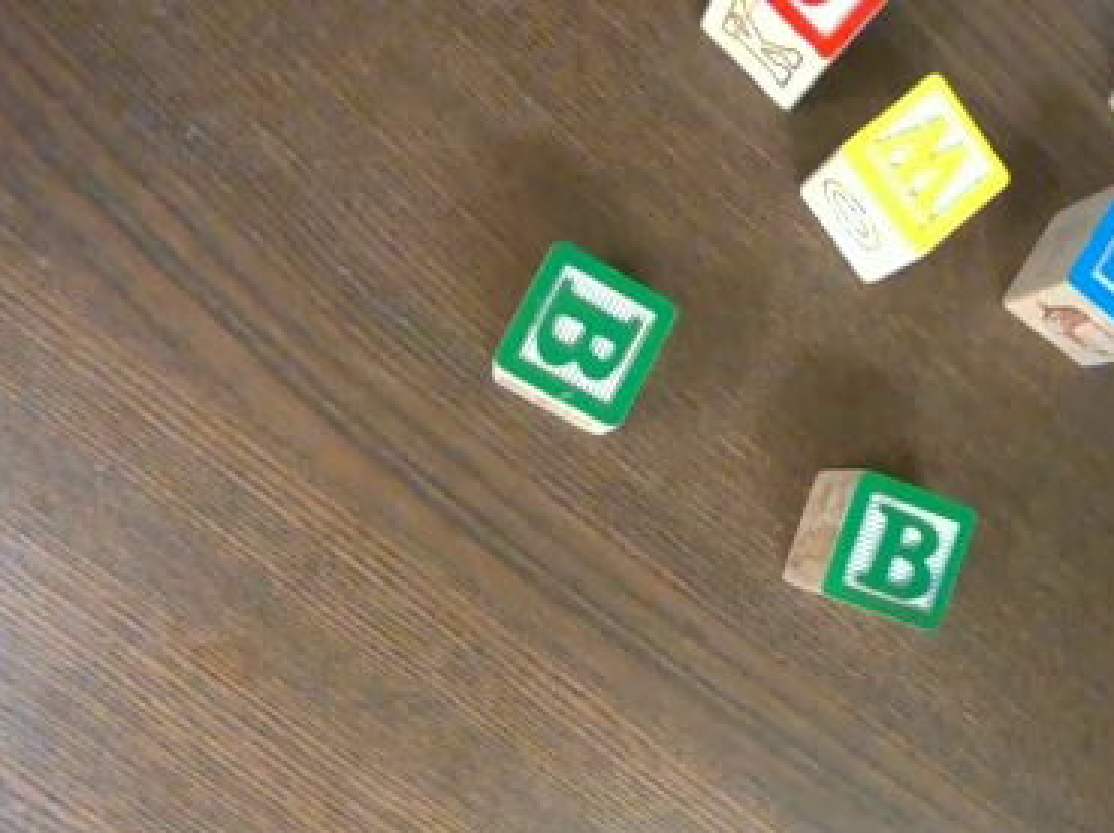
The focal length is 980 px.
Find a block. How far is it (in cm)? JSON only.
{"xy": [910, 176], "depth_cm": 21.5}
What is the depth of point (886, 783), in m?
0.256
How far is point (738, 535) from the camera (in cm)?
24.5
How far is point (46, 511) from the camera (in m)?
0.216
